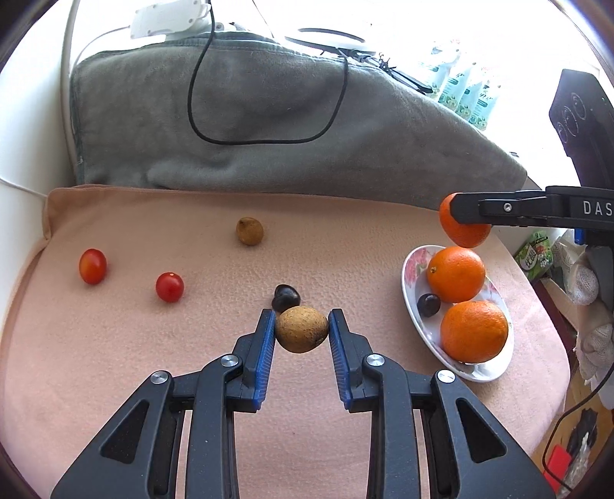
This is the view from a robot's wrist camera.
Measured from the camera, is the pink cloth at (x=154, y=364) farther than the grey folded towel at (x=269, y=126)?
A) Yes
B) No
B)
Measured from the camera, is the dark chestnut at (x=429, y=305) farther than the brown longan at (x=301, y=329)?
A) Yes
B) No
A)
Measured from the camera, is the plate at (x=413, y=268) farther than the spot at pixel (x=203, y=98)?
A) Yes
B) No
A)
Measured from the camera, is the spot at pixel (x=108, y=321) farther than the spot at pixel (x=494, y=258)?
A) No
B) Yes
A)
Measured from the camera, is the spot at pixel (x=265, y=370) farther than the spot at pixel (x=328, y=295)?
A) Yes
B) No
B)
